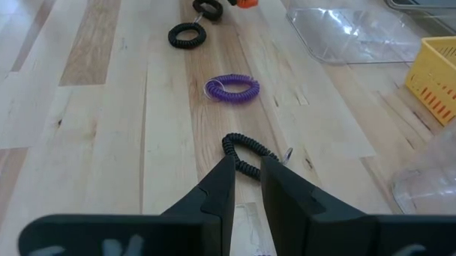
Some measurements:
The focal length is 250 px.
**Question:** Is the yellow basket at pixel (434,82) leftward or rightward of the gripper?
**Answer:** Going by the photo, right.

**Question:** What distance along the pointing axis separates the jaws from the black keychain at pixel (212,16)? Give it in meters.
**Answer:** 0.289 m in the pointing direction.

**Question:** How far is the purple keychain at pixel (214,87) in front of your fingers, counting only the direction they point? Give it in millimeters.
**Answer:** That'd be 162 mm.

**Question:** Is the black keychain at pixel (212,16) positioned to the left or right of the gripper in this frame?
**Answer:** Should be left.

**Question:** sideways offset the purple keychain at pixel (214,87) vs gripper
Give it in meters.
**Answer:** Should be 0.023 m to the left.

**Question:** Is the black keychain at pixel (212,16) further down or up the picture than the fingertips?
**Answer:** In the picture, the black keychain at pixel (212,16) appears further up.

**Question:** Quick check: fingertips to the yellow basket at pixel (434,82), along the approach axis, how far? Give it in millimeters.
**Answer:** Estimated 168 mm.

